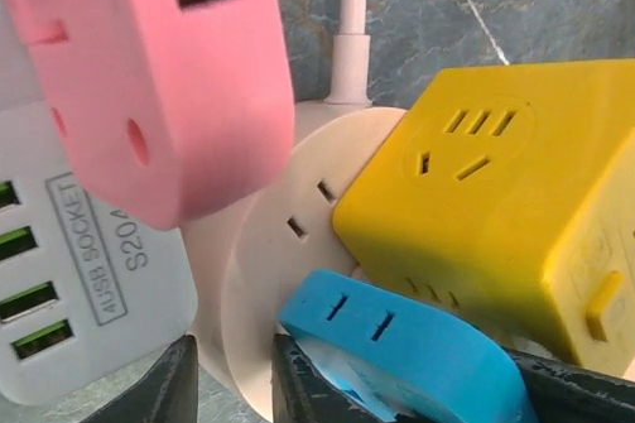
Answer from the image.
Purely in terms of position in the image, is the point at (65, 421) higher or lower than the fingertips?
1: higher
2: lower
2: lower
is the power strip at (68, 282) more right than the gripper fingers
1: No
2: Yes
1: No
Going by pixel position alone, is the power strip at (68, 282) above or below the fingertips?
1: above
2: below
1: above
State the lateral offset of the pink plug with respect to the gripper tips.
0.4 centimetres left.
